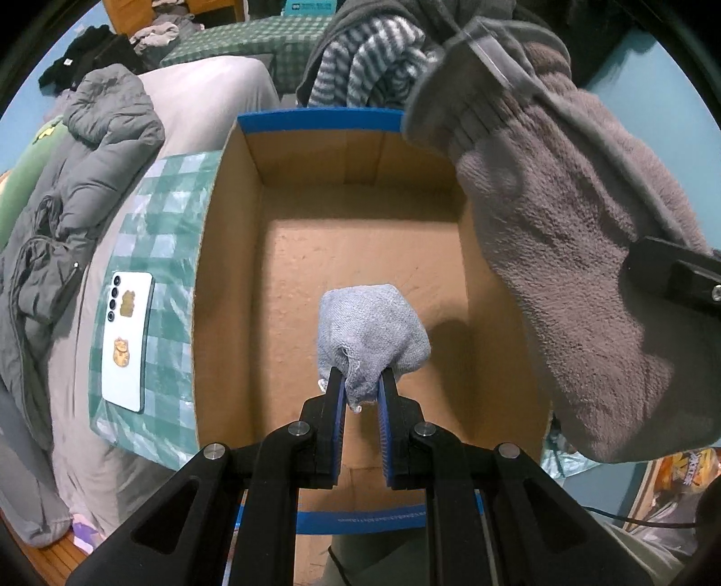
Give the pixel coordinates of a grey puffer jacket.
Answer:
(67, 193)

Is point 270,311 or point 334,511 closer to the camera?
point 334,511

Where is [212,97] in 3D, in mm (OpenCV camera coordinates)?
(-475, -666, 612)

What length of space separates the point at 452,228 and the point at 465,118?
0.213 m

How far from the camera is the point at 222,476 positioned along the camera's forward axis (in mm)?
56

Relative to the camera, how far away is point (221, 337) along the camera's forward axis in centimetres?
18.3

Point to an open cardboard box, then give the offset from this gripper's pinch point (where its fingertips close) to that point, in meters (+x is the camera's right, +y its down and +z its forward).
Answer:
(342, 149), offset (-0.015, -0.178, 0.098)

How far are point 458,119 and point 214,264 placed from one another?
0.171 meters

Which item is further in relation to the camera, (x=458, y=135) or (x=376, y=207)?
(x=376, y=207)

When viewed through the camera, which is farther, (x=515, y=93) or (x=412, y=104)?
(x=412, y=104)

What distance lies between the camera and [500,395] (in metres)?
0.207

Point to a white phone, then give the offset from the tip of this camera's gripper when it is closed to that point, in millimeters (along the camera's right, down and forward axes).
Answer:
[126,340], offset (-266, 7, 101)

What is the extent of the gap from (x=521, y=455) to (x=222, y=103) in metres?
1.011

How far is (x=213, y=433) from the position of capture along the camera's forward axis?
0.150m

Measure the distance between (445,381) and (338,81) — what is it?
0.433 m

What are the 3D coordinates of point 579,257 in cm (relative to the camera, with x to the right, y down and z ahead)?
(7.7, -1.6, 7.3)

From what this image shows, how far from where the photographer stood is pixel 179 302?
251mm

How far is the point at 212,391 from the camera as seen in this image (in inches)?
6.29

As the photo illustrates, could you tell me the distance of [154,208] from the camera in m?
0.268

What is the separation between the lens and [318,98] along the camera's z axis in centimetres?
34.4
